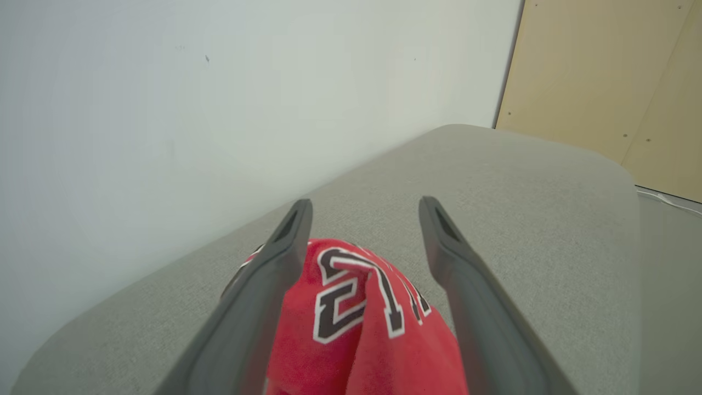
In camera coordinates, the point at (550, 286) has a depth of 10.2 in.
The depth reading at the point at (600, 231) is 13.1 in.
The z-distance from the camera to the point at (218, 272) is 9.7 in.
